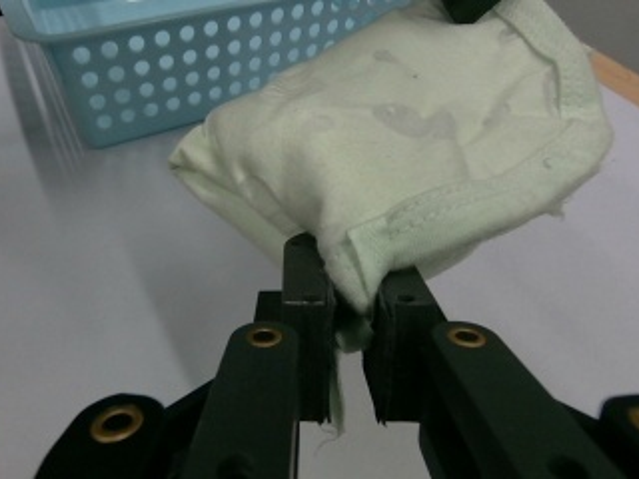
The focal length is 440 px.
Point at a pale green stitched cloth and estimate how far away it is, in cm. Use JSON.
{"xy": [426, 138], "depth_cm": 10.1}
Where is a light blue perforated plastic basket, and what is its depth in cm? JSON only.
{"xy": [152, 58], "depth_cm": 25.2}
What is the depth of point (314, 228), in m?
0.101
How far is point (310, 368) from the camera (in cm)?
8.0
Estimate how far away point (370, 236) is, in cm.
8.8
